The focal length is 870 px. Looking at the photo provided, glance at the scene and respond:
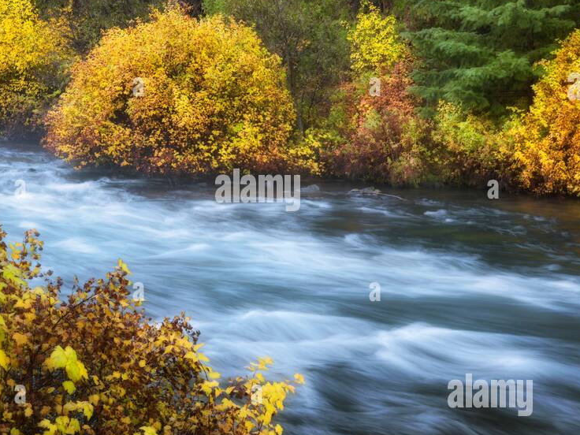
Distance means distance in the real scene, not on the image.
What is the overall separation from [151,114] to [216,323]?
33.7ft

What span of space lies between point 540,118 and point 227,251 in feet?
25.5

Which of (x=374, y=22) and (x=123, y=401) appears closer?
(x=123, y=401)

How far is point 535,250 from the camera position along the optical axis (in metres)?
14.4

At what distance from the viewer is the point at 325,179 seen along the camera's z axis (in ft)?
68.9

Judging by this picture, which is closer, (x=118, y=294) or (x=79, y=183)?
(x=118, y=294)

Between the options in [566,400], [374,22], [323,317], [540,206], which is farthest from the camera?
[374,22]

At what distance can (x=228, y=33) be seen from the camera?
20.4 meters

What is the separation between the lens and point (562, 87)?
709 inches

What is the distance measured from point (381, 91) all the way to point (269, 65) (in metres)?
2.83

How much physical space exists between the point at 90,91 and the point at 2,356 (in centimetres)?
1677

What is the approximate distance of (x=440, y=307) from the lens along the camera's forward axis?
11.4 metres

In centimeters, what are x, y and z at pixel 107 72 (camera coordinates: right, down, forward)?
(-419, -334, 1988)

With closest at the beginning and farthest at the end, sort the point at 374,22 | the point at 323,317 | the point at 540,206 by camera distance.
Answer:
the point at 323,317
the point at 540,206
the point at 374,22

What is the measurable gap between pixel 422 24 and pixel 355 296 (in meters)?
13.0

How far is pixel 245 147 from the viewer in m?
19.6

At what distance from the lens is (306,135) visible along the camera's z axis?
21053 millimetres

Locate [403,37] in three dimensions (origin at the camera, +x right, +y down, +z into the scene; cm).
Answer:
(272, -434, 2114)

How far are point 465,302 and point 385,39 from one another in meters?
12.1

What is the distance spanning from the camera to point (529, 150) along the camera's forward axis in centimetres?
1836

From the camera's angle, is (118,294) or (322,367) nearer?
(118,294)

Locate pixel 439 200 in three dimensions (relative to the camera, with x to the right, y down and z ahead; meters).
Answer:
(3.14, -0.36, 18.48)

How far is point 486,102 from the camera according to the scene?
1963cm
